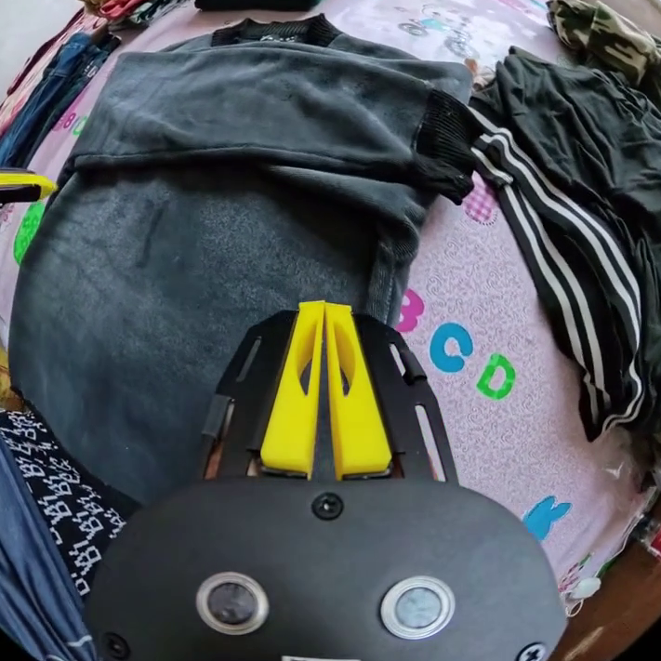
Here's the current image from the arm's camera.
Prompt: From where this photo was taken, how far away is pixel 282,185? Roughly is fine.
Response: ~25 cm

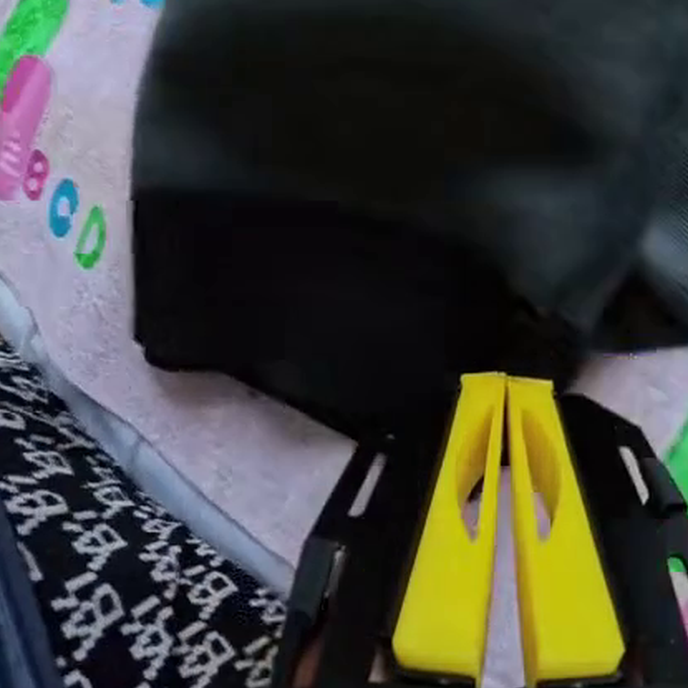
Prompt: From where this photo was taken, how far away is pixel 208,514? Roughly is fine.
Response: ~37 cm

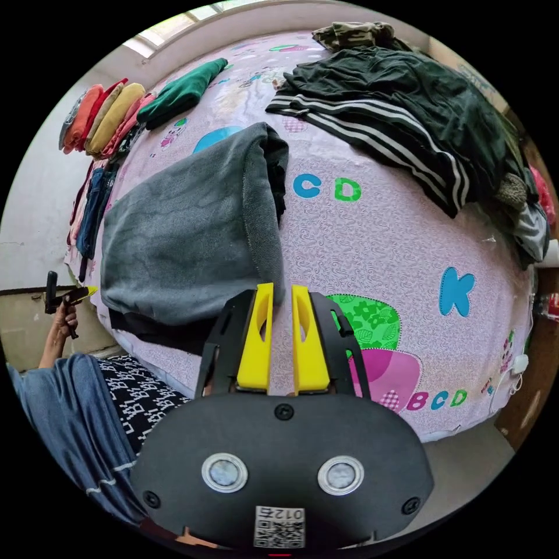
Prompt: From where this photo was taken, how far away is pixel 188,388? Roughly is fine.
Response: ~32 cm

